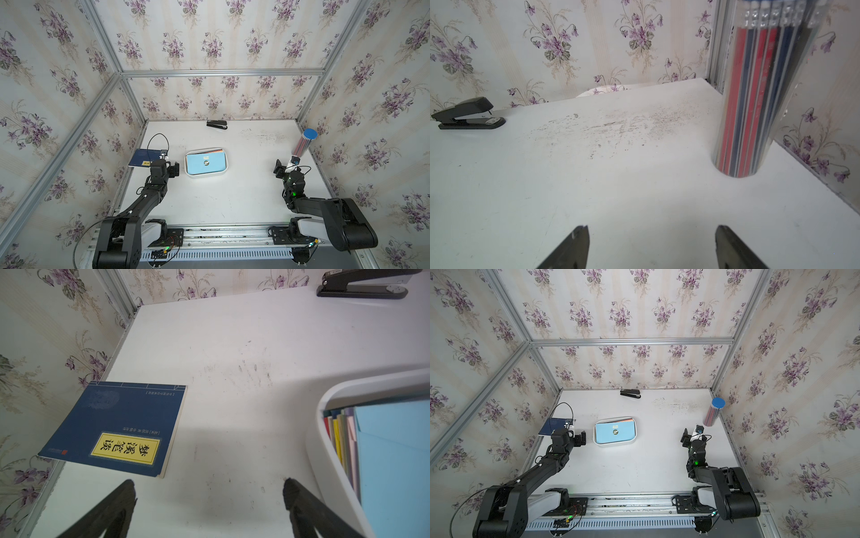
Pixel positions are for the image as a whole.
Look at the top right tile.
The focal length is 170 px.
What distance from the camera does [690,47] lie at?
20.48 inches

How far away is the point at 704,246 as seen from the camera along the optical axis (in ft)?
0.594

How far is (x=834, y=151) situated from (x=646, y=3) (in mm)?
477

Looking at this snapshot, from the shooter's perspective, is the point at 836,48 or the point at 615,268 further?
the point at 836,48

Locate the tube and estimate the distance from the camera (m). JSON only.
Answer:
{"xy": [747, 90], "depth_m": 0.177}

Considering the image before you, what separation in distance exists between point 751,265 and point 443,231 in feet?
1.107

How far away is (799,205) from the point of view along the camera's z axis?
0.206m

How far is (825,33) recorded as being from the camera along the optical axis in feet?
0.820

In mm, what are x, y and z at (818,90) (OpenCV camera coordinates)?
(279, -65, 271)

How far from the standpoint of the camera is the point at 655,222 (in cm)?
20.4

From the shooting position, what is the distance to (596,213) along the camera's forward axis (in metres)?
0.218

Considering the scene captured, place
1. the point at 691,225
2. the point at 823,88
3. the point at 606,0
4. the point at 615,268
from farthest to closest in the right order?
the point at 606,0 → the point at 823,88 → the point at 691,225 → the point at 615,268

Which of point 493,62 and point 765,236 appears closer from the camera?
point 765,236

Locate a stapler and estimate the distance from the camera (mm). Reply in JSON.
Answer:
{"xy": [469, 114], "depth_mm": 387}

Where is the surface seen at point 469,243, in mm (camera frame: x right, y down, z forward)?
(-205, 119, 205)

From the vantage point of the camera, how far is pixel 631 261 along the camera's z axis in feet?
0.579

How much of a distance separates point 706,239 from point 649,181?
0.099 meters

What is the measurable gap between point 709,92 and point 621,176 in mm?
320

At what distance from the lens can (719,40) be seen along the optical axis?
489 millimetres
